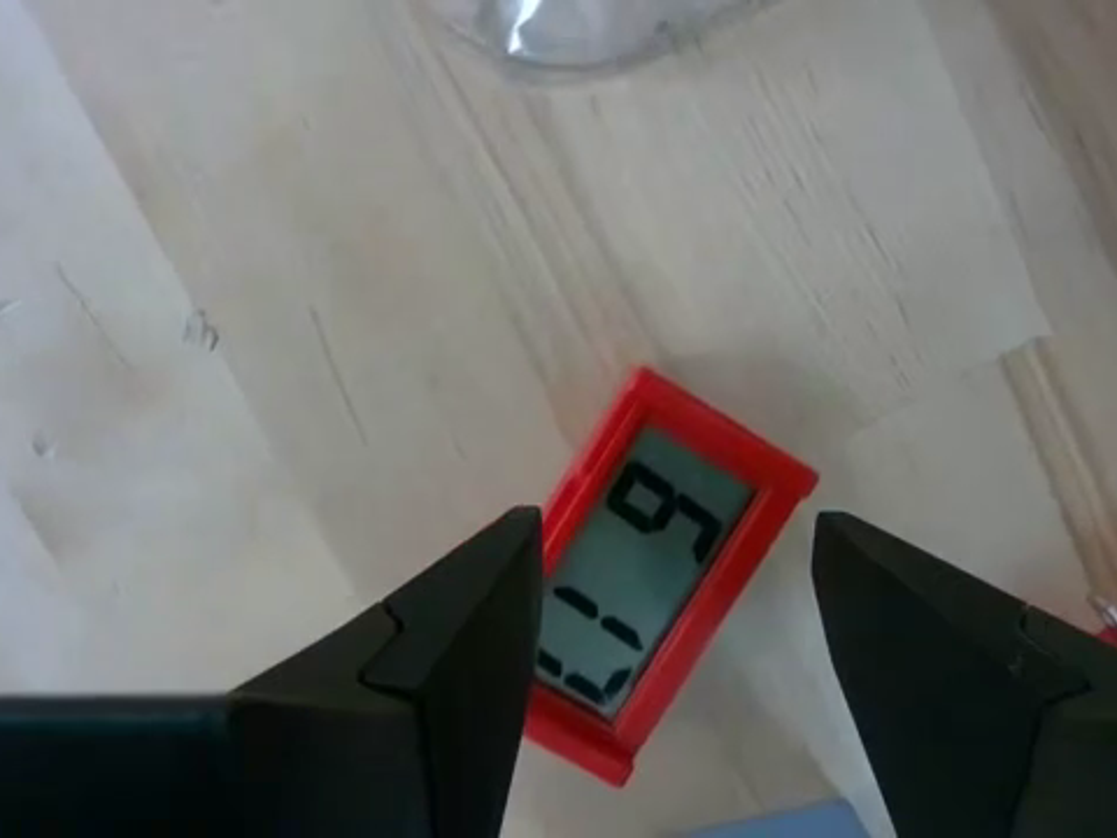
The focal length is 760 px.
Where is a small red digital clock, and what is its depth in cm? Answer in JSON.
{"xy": [676, 496], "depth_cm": 13.1}
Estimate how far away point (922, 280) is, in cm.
13.9
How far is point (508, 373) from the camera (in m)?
0.138
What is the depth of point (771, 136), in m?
0.134
